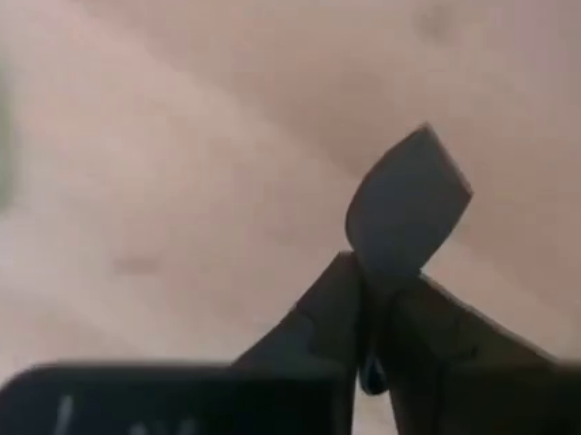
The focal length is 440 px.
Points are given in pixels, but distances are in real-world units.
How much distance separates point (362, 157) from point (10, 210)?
111 mm

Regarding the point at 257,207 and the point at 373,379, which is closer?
the point at 373,379

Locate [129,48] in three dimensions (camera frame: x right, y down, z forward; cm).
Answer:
(-4.6, -4.9, 12.9)

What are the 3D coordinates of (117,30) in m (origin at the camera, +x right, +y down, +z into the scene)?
(-0.049, -0.054, 0.128)

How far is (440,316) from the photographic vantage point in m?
0.072

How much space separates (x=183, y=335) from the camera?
0.150 metres

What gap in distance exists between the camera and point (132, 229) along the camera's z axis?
14.2 cm

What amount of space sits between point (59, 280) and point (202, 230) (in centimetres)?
5.0

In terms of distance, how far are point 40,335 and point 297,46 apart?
0.126 meters

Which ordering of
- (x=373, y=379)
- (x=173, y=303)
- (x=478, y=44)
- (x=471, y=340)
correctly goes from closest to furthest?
1. (x=471, y=340)
2. (x=373, y=379)
3. (x=478, y=44)
4. (x=173, y=303)

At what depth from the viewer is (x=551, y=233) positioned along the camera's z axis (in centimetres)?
13.5

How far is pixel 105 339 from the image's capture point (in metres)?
0.152

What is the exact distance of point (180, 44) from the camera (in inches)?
5.05

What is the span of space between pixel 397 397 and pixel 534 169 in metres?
0.088

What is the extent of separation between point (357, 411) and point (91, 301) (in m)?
0.097

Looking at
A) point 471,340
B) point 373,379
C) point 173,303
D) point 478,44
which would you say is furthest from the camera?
point 173,303

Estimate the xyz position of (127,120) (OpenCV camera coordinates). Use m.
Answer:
(-0.048, -0.029, 0.134)

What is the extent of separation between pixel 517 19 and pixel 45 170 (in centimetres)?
14.7

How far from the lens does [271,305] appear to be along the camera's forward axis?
0.478 ft

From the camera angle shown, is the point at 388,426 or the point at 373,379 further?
the point at 388,426

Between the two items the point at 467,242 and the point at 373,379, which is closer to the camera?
the point at 373,379

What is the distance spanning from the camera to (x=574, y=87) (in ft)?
0.409

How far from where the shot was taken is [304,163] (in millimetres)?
135
